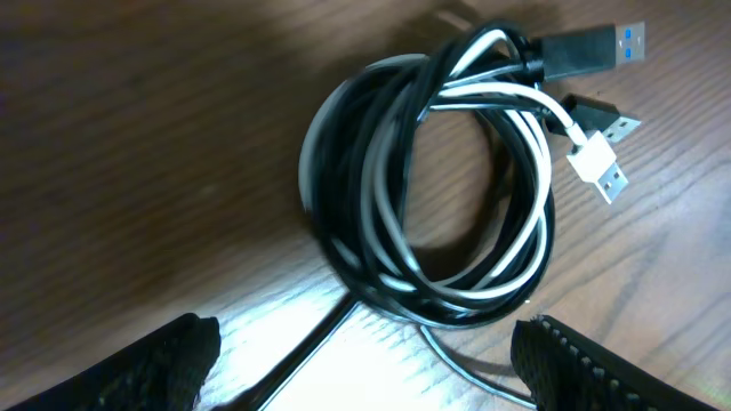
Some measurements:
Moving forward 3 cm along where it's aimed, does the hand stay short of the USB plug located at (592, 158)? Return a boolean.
True
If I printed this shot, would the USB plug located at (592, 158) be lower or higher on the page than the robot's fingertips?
Higher
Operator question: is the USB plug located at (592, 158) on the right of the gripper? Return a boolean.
True
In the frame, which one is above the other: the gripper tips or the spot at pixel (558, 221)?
The spot at pixel (558, 221)
